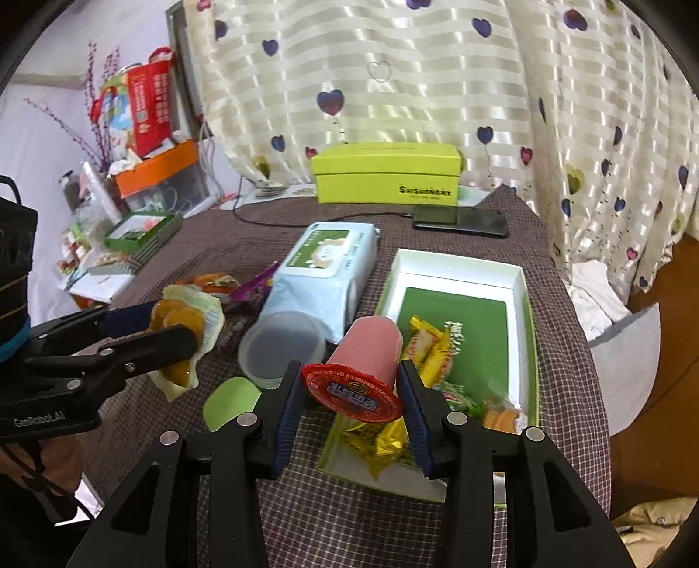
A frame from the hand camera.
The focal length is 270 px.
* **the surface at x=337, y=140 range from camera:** 555 millimeters
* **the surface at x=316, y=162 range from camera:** 457 millimeters
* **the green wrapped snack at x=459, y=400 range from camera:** 176 millimeters
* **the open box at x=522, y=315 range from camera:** 228 millimeters
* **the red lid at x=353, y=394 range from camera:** 106 millimeters
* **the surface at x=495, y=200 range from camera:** 417 millimeters
